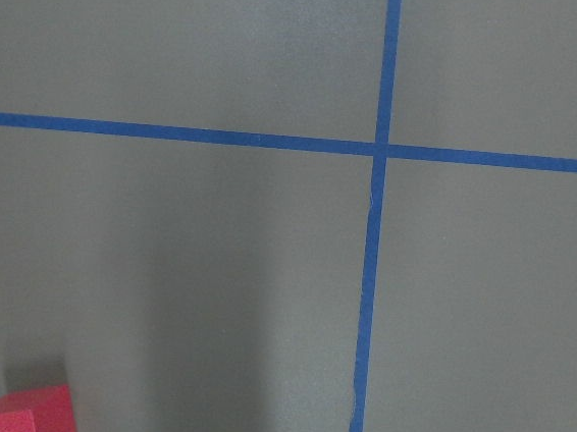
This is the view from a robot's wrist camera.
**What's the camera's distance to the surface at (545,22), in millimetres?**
It's 353 millimetres away.

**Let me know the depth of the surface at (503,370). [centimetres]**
Somewhere near 35.8 centimetres.

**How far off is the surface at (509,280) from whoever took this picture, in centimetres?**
The surface at (509,280) sits about 35.7 centimetres away.

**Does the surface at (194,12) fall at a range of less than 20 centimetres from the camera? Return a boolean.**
false

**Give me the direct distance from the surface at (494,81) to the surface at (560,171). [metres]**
About 0.085 metres, straight-line.

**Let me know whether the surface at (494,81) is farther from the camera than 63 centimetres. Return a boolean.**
false

